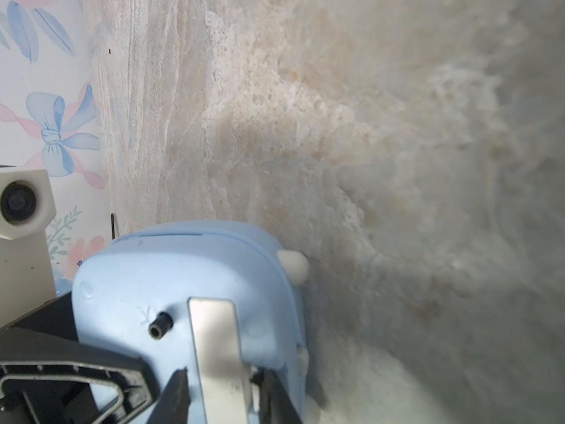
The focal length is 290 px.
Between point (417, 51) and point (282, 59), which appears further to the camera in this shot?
point (282, 59)

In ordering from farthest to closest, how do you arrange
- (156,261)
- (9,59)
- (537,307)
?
1. (9,59)
2. (156,261)
3. (537,307)

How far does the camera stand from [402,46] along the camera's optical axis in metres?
0.086

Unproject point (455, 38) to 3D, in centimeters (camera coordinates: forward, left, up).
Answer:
(7.7, -3.9, 3.7)

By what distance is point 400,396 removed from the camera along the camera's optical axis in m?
0.099

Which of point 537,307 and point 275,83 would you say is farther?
point 275,83

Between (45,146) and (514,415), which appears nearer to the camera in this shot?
(514,415)

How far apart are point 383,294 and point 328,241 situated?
0.025m

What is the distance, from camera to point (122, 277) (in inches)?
3.86

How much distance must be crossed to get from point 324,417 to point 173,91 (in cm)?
20.3

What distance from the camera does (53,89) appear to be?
1.569 feet

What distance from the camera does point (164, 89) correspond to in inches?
8.48

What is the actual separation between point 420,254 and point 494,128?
0.107ft

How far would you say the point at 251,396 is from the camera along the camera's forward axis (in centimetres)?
9.5

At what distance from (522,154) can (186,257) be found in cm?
8.6

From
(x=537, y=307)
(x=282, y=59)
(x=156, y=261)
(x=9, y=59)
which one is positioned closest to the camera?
(x=537, y=307)

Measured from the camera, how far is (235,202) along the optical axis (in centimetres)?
15.9

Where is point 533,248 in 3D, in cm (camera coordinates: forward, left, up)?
(7.2, -5.1, -0.7)

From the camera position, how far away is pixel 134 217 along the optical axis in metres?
0.344

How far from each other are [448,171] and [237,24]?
4.35 inches

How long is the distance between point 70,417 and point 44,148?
53.6 centimetres

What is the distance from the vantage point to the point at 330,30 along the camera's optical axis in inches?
3.99

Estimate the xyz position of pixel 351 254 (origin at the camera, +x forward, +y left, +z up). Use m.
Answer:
(0.106, -0.022, -0.014)
